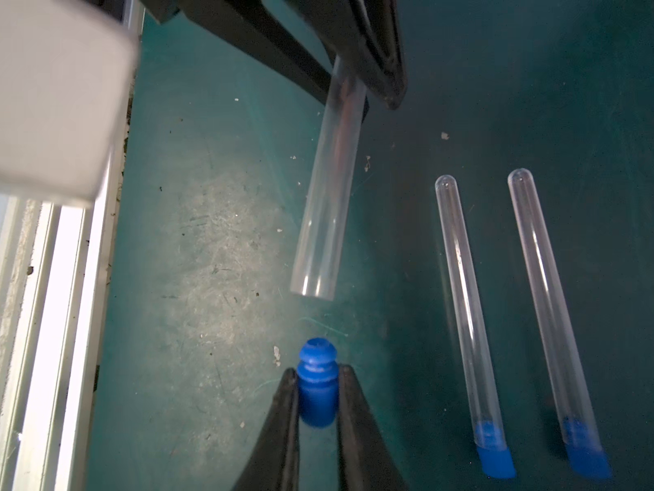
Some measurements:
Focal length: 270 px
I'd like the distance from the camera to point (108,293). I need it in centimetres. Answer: 19.7
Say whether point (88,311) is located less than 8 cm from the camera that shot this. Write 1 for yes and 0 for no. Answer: 0
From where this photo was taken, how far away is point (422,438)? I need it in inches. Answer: 6.7
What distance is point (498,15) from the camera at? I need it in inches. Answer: 9.1
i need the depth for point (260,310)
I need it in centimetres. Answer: 18.9
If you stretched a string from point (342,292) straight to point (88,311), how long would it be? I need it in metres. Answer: 0.187
